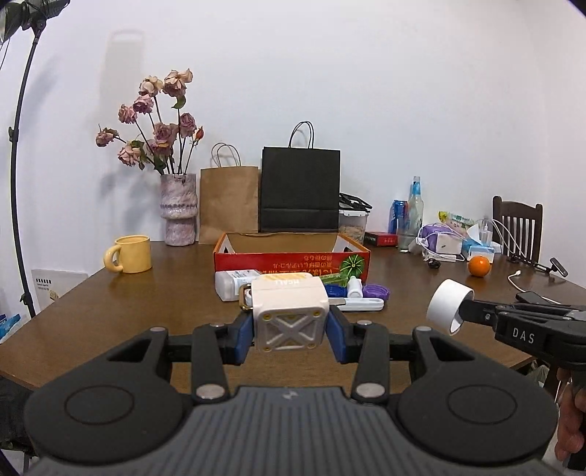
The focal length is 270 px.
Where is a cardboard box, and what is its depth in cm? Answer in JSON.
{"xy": [261, 245], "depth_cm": 76.4}
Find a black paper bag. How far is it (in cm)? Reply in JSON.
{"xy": [300, 181], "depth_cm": 85.8}
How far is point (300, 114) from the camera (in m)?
0.910
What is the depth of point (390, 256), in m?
0.814
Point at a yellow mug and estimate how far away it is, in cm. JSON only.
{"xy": [133, 250], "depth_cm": 57.3}
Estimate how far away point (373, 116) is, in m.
0.932
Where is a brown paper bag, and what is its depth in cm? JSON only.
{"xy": [229, 190], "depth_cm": 89.0}
